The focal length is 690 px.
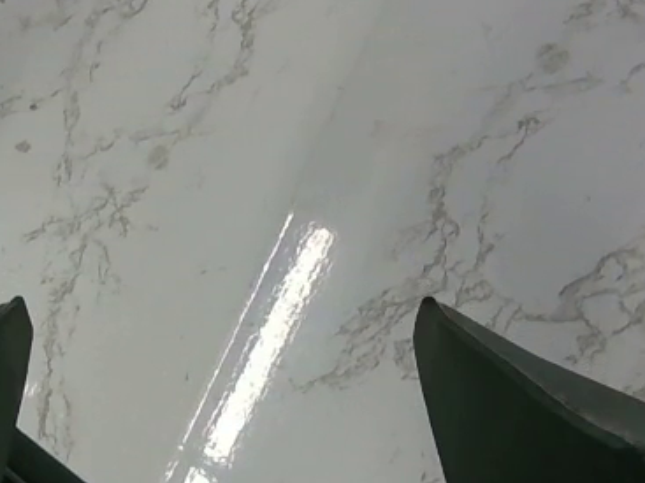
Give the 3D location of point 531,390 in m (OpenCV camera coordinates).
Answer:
(0.028, 0.020, 0.099)

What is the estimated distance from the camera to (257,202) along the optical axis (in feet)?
1.107

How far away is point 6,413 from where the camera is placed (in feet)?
0.416

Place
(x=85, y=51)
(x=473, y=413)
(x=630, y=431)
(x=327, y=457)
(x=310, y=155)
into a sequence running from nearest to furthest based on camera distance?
1. (x=630, y=431)
2. (x=473, y=413)
3. (x=327, y=457)
4. (x=310, y=155)
5. (x=85, y=51)

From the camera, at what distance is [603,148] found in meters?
0.298

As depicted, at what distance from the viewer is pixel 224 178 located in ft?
1.130

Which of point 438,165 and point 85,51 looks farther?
point 85,51

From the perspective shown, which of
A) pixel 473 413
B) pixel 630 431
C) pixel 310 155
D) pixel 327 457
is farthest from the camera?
pixel 310 155

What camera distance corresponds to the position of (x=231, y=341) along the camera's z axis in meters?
0.332

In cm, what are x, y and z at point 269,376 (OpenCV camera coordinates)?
(-2.5, 6.3, 32.4)

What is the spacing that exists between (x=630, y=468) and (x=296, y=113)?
28.0 cm

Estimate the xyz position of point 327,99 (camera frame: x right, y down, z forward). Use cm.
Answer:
(0.2, -6.9, 33.4)

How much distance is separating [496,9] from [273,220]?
0.139 meters

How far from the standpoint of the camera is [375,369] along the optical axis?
312mm

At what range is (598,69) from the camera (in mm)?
303

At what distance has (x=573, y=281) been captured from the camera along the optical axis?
295 millimetres

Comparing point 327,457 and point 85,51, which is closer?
point 327,457

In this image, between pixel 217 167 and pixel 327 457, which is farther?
pixel 217 167

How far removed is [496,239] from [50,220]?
9.30 inches

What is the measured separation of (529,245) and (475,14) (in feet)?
0.352

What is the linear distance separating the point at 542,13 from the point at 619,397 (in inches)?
9.98

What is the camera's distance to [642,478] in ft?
0.242

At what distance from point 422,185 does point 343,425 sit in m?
0.113
